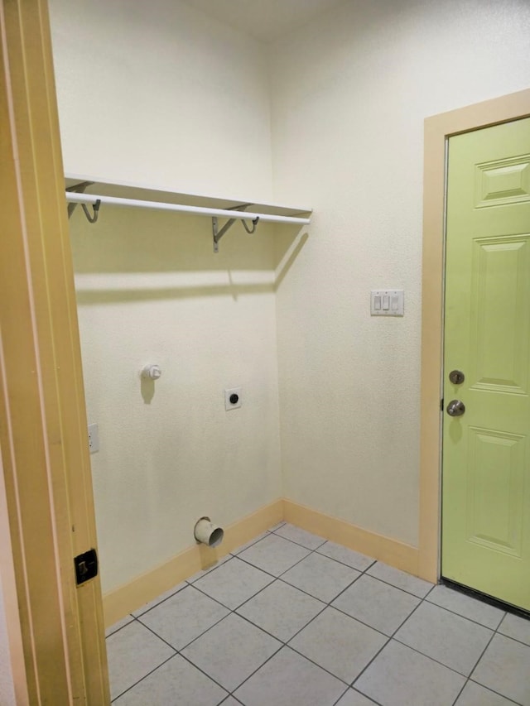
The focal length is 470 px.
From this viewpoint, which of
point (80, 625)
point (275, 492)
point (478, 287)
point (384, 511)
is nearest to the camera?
point (80, 625)

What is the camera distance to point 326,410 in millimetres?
2496

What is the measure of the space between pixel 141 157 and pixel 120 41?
0.43 m

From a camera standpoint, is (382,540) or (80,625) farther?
(382,540)

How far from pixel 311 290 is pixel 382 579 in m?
1.46

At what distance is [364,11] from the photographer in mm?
2057

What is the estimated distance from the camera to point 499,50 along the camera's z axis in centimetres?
172

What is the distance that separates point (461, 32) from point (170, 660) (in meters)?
2.65

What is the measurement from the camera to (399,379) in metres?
2.18

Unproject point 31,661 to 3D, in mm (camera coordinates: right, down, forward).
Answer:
(-392, 518, 781)

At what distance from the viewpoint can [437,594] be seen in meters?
2.07

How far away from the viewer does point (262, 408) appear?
2627mm

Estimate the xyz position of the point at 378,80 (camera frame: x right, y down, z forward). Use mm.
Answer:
(506, -1210, 2068)

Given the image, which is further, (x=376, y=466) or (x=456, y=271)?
(x=376, y=466)

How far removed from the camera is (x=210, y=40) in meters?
2.17

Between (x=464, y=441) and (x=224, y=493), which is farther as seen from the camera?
(x=224, y=493)

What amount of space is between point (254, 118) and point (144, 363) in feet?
4.63

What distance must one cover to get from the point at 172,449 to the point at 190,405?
0.22 m

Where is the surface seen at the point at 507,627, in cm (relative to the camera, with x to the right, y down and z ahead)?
(96, 109, 186)

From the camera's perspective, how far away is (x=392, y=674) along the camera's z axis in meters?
1.66

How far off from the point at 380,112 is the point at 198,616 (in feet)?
7.71

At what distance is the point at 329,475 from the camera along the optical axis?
2529 millimetres

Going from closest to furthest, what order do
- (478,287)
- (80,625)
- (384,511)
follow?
(80,625), (478,287), (384,511)
